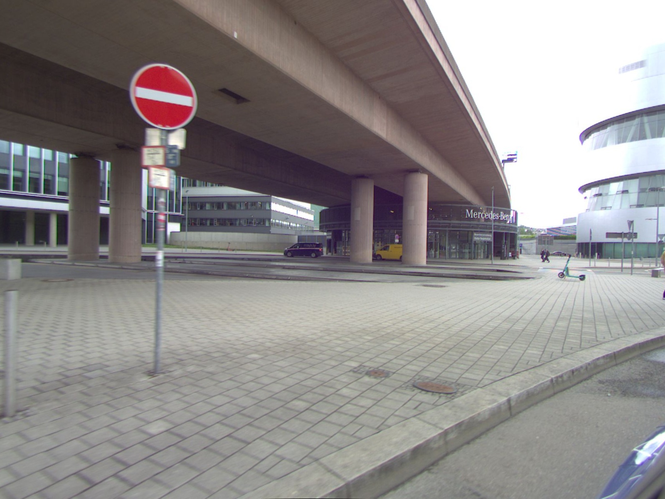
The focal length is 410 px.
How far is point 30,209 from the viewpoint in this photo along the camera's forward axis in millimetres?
51973

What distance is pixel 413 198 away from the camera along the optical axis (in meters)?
34.0

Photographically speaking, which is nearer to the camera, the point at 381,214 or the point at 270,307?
the point at 270,307

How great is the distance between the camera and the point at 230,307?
24.6 ft

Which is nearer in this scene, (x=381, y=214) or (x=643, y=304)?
(x=643, y=304)

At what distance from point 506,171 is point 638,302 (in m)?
48.8

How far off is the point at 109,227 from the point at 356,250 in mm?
19419

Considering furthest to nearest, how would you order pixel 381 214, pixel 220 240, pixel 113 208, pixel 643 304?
pixel 220 240, pixel 381 214, pixel 113 208, pixel 643 304

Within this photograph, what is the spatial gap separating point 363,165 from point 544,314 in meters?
26.7

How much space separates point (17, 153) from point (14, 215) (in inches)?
443

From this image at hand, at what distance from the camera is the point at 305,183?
46.2m

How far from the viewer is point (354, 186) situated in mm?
36380

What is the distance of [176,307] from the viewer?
23.8ft

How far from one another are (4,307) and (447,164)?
129ft

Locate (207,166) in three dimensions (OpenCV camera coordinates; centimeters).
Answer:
(-1066, -682, 3476)

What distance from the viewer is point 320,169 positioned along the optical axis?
48250 mm

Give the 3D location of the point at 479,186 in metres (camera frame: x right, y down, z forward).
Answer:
(21.24, -8.84, 60.56)

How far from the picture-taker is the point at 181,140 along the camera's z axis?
3.99m

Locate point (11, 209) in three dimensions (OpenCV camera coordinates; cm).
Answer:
(-4334, -513, 5386)

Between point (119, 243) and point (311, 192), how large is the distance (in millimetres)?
27640

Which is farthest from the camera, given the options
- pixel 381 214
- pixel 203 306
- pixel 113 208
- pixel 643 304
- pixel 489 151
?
pixel 381 214

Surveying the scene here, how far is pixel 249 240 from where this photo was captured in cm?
6653

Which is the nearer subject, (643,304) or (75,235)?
(643,304)
